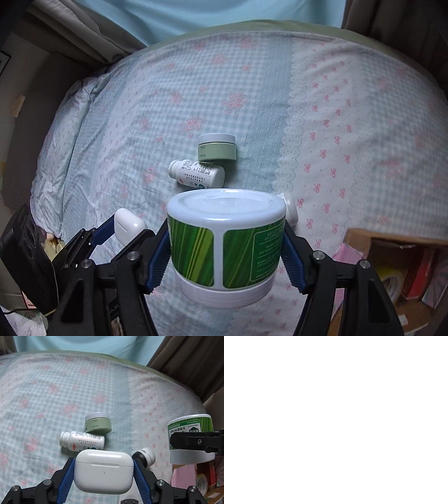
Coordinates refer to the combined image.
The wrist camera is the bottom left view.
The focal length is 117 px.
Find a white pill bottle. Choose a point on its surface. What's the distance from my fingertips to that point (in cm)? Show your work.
Where the fingertips would meet: at (104, 461), depth ≈ 13.1 cm
White pill bottle: at (82, 441), depth ≈ 26.2 cm
Forward = object depth - fingertip depth = 26.2 - 13.1 = 13.1 cm
Right of the fingertips ≈ -5.1 cm
Down from the fingertips ≈ -1.2 cm
Total distance = sqrt(forward^2 + right^2 + down^2) = sqrt(13.1^2 + (-5.1)^2 + (-1.2)^2) = 14.1 cm
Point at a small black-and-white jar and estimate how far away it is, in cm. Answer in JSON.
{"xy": [145, 457], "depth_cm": 27.0}
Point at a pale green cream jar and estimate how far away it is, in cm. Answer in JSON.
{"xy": [98, 425], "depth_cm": 27.4}
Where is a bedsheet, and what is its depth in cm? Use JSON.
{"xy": [10, 428], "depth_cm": 26.5}
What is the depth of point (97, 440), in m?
0.268
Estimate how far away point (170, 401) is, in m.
0.474
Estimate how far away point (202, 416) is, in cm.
9.7
